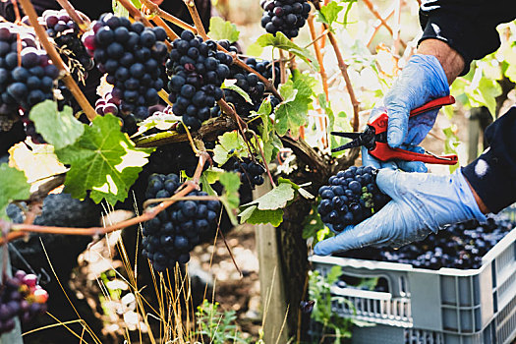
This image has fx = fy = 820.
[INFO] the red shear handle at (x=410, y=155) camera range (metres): 1.26
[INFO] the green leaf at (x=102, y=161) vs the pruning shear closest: green leaf
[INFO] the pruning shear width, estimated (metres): 0.07
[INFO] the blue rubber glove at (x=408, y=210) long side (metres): 0.23
